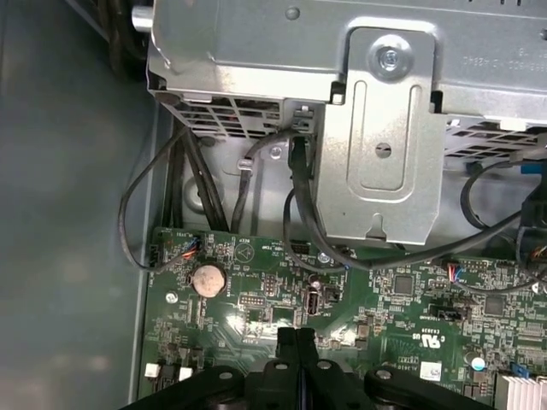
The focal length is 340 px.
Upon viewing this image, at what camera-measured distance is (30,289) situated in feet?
0.37

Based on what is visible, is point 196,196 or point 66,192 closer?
point 66,192

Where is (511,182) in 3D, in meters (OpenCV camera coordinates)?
(0.162, -0.018, 0.227)

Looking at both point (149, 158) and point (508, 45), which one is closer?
point (508, 45)

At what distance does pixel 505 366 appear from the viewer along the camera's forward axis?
0.694ft

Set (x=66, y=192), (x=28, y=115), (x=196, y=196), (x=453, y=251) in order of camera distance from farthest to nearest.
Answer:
(x=196, y=196) → (x=453, y=251) → (x=66, y=192) → (x=28, y=115)

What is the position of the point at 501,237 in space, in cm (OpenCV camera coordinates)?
(15.1, 1.9, 22.1)

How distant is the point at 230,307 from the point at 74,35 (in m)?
0.16

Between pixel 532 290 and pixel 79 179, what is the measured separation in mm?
261

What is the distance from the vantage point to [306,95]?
0.447ft

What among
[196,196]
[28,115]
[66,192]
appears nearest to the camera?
[28,115]

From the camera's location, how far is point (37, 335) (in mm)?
118

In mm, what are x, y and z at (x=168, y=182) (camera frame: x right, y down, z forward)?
(-69, -18, 230)

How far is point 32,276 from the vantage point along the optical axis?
11.2cm

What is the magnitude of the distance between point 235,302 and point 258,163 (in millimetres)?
93

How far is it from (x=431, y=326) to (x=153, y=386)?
179 mm

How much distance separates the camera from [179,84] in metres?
0.14

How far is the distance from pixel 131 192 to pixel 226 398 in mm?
121

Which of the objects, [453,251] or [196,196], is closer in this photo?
[453,251]

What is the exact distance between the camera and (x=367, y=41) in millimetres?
134

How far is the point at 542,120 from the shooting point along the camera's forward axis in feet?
0.44

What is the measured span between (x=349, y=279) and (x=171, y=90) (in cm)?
15.1

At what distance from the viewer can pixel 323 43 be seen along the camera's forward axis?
0.13 meters
